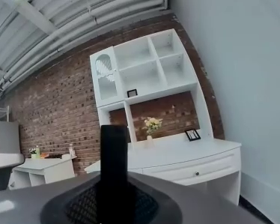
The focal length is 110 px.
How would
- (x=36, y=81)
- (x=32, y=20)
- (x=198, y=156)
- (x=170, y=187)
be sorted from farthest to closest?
(x=36, y=81) > (x=32, y=20) > (x=198, y=156) > (x=170, y=187)

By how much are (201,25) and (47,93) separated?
238.4 cm

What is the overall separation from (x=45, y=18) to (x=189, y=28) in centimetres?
208.8

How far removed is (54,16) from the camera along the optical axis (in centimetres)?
113.2

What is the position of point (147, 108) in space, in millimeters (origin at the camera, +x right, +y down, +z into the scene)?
(91, -43, 1321)

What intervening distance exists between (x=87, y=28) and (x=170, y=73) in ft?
4.27

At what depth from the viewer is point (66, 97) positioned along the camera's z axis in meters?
1.45

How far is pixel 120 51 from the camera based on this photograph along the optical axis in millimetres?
1197

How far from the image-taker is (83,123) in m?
1.38

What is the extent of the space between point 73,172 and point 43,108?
3.998 feet

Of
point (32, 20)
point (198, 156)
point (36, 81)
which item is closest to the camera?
point (198, 156)

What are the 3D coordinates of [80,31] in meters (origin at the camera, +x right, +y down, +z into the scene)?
(-0.800, -1.181, 1.285)

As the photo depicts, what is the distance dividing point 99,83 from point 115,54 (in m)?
0.35

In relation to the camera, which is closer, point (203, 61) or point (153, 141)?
point (153, 141)

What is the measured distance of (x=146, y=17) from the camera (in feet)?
4.83

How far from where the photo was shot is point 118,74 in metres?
1.06

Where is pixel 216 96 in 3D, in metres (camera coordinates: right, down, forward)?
(0.889, -0.179, 1.236)

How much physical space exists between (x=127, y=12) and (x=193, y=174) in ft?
6.06

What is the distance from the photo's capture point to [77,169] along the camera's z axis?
1.30 m

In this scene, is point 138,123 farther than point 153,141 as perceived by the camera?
Yes

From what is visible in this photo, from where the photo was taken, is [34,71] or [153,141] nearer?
[153,141]

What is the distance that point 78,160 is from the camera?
1.32 m

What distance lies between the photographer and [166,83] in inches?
40.08
